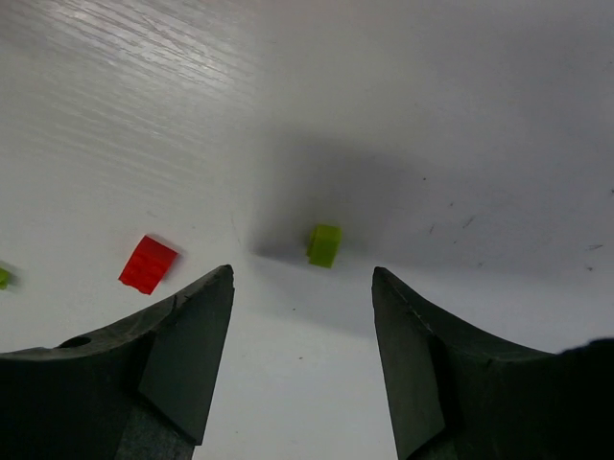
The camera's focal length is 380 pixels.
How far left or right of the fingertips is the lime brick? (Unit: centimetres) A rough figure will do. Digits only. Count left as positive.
-1
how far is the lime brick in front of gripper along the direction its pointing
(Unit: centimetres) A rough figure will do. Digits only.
1
